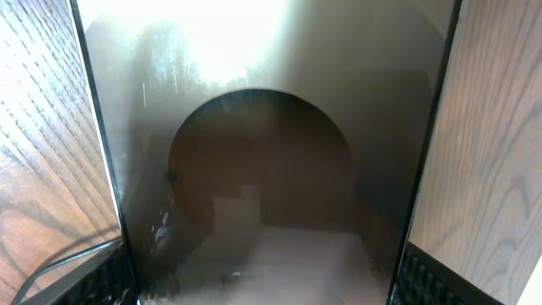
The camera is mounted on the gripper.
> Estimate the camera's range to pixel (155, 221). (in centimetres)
8.3
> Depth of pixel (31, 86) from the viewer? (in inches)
7.1
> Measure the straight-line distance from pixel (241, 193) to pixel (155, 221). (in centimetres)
2.5
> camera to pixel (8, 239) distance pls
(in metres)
0.237
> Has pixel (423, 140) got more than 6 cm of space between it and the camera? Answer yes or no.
yes
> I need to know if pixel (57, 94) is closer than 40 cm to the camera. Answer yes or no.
yes
